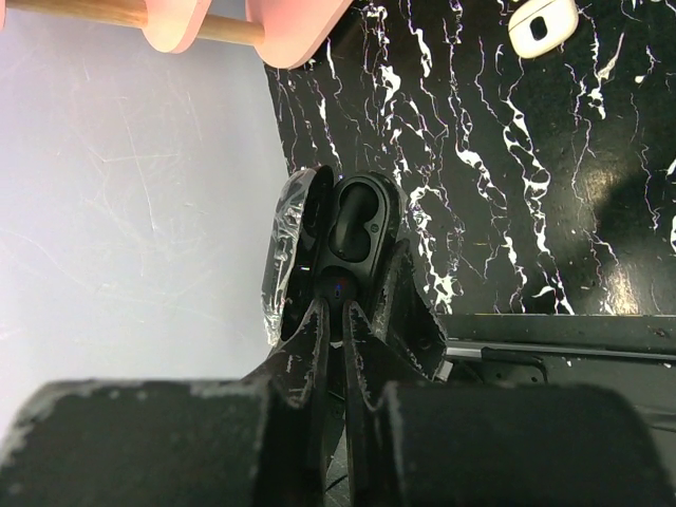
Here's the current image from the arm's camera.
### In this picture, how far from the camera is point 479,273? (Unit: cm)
46.5 cm

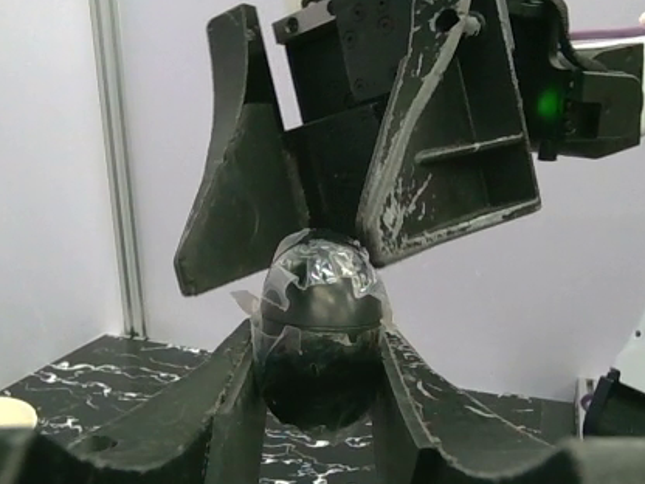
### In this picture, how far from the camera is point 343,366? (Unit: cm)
11.4 cm

